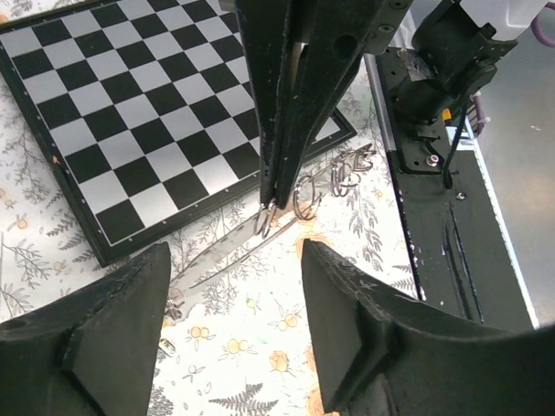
- left or right for the chessboard at (x=121, y=64)
- left
- remaining end effector advance to the chessboard at (x=121, y=64), in m? Round it.
- ~0.33 meters
